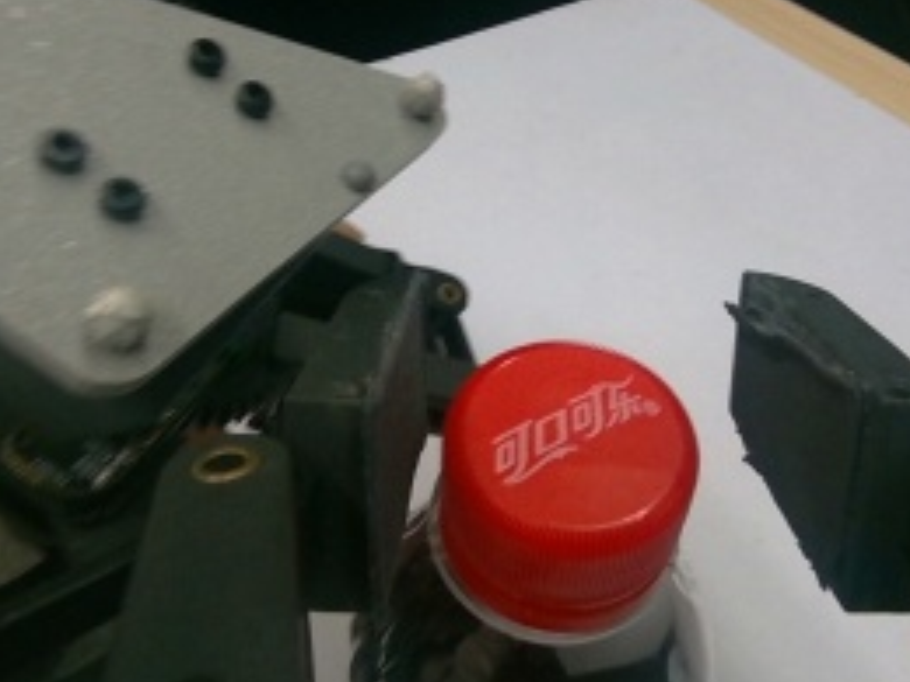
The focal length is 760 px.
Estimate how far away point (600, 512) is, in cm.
8.4
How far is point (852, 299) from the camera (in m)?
0.369
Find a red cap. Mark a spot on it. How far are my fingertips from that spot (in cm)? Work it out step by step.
Where the fingertips would meet: pixel (573, 330), depth ≈ 11.2 cm
Red cap: pixel (568, 463), depth ≈ 8.9 cm
Ahead = object depth - fingertip depth = 8.9 - 11.2 = -2.3 cm
Right of the fingertips ≈ -0.2 cm
Down from the fingertips ≈ 1.4 cm
Total distance = √(ahead² + right² + down²) = √((-2.3)² + (-0.2)² + 1.4²) = 2.7 cm
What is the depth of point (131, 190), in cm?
7.2
